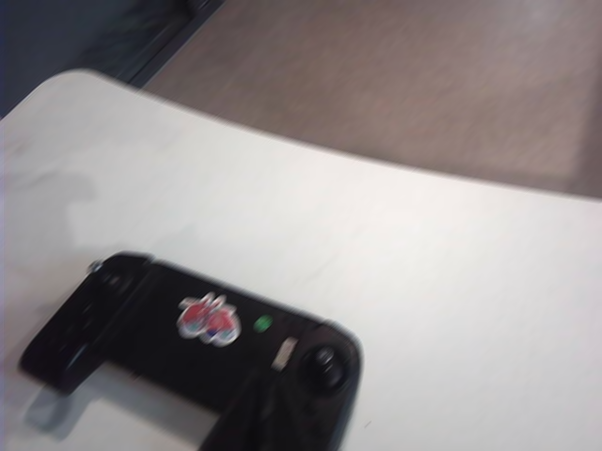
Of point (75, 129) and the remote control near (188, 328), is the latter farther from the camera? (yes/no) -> no
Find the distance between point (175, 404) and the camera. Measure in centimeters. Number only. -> 30.0
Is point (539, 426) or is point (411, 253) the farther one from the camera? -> point (411, 253)
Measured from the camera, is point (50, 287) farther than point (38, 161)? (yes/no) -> no
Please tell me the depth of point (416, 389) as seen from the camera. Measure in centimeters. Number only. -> 28.4
